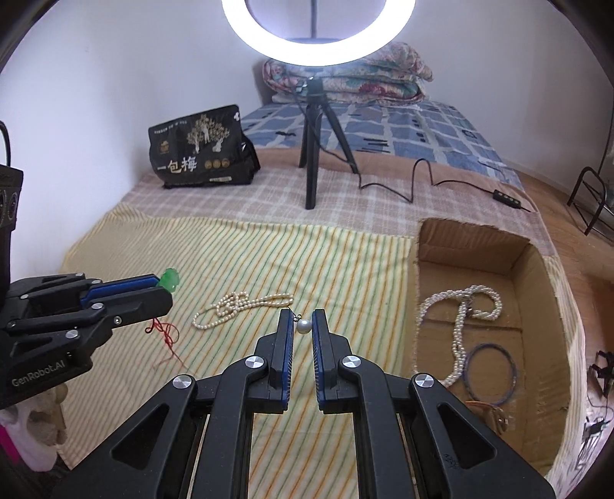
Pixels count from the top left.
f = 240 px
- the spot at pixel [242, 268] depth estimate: 28.3 centimetres
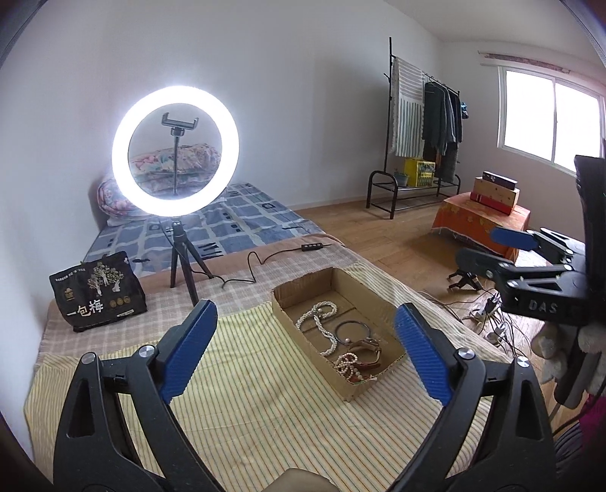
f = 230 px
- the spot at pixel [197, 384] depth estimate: 30.2 centimetres
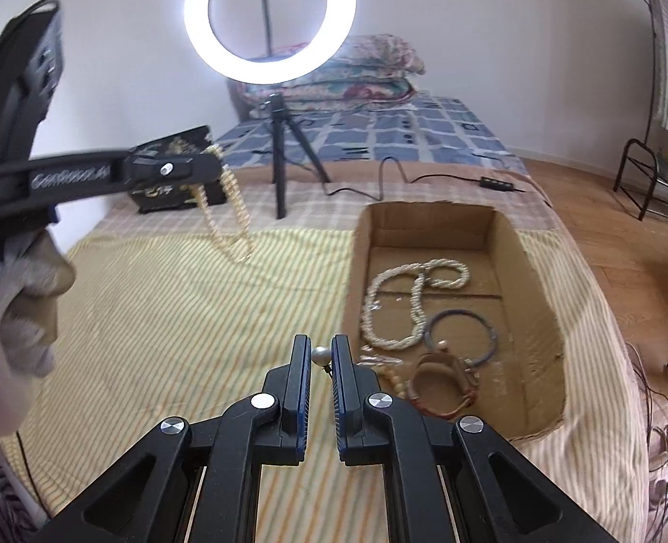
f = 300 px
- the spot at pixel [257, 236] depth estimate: 41.6 centimetres
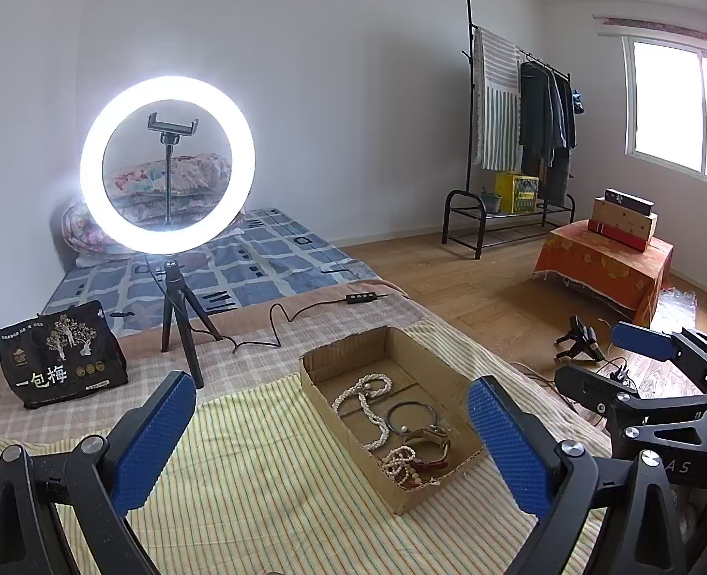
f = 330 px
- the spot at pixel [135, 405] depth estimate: 40.8 centimetres
